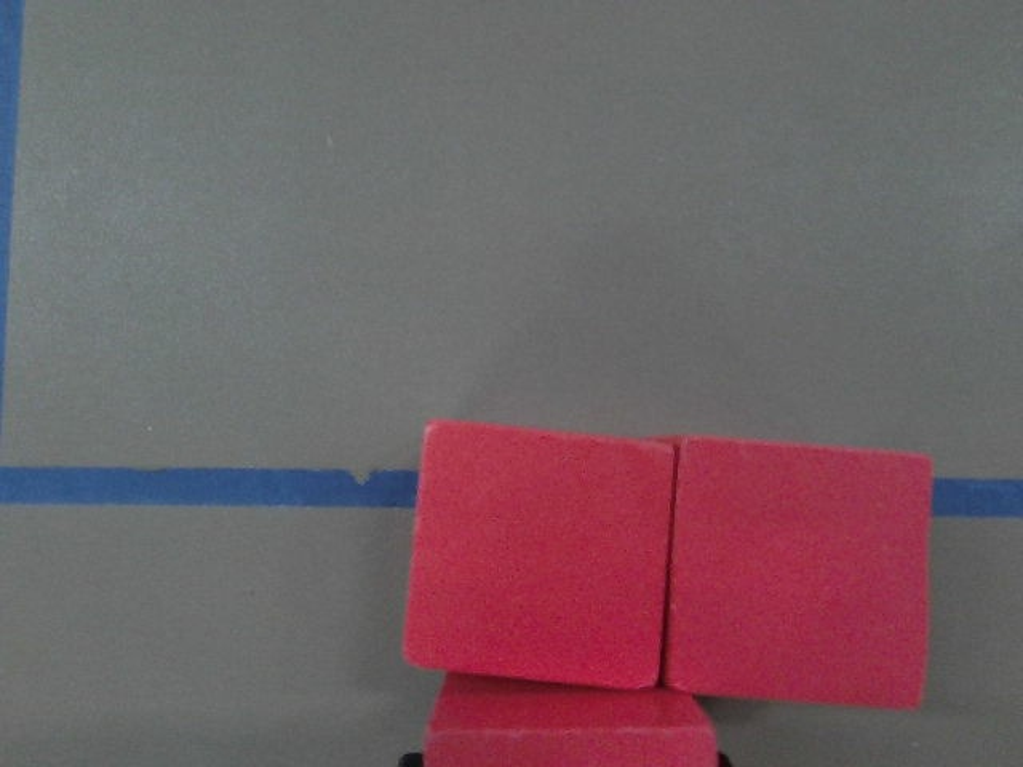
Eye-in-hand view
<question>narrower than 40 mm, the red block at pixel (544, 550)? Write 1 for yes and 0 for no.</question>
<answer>0</answer>
